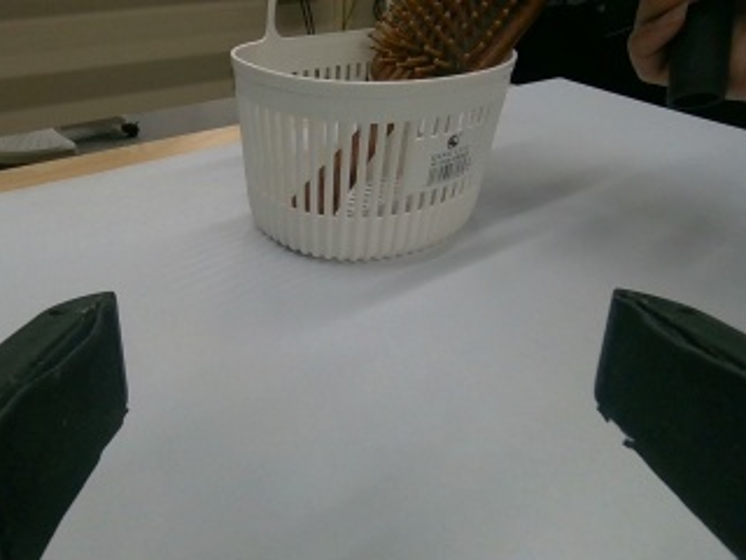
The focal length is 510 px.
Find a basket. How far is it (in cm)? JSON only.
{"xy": [360, 176], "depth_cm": 25.3}
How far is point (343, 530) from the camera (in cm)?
16.5
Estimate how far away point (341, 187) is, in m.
0.26
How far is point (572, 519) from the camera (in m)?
0.17
